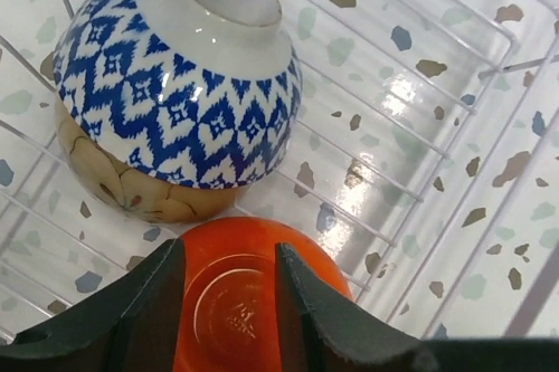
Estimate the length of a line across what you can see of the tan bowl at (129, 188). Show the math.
Actual size: about 7.7 cm
Edge pixels: (59, 141), (216, 214)
Apparent size = sqrt((216 - 59)^2 + (214 - 141)^2) = 173 px
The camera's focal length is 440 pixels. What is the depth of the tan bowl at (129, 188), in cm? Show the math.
Depth = focal length * actual size / apparent size = 440 * 7.7 / 173 = 19.6 cm
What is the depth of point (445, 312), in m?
0.268
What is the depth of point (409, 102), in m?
0.270
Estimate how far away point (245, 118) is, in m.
0.170
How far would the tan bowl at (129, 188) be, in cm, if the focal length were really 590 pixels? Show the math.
Depth = focal length * actual size / apparent size = 590 * 7.7 / 173 = 26.3 cm
